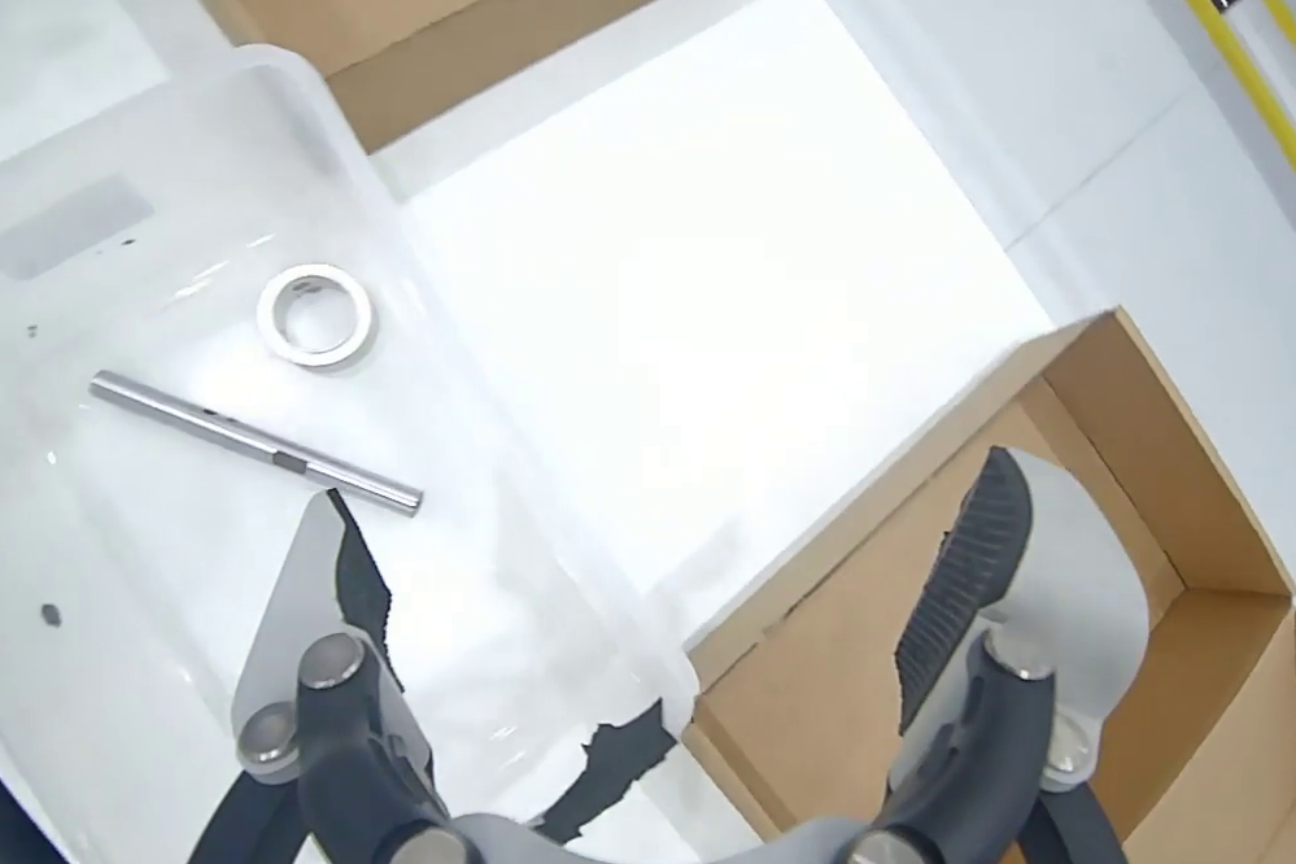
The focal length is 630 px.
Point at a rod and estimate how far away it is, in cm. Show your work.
Position in the image: (257, 443)
Edge pixels: (93, 380), (420, 506)
Apparent size = √((420 − 93)² + (506 − 380)²) = 350 px
Actual size ≈ 15.4 cm
Distance from the camera = focal length × actual size ÷ apparent size = 630 × 15.4 ÷ 350 = 27.7 cm
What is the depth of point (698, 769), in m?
0.318
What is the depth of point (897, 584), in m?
0.354
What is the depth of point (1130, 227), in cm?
122.1
